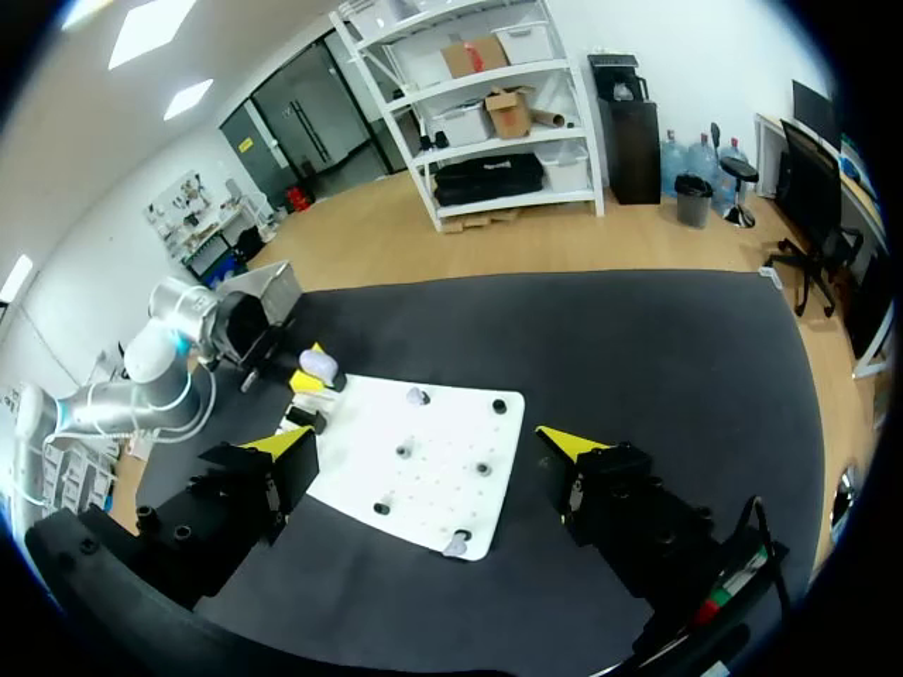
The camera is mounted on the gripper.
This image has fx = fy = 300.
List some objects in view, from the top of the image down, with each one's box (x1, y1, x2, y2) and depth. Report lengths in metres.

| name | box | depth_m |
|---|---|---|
| black coffee machine | [588, 54, 660, 205] | 1.138 |
| cardboard box | [485, 87, 532, 140] | 1.235 |
| white plastic storage box | [433, 99, 494, 147] | 1.393 |
| white metal shelf | [413, 124, 586, 166] | 1.329 |
| white plastic storage box | [535, 142, 590, 193] | 1.466 |
| black fabric bag | [435, 154, 543, 206] | 1.787 |
| white metal shelf | [437, 188, 595, 219] | 1.674 |
| black fabric bag | [234, 227, 264, 264] | 3.816 |
| white perforated board | [293, 375, 525, 561] | 0.259 |

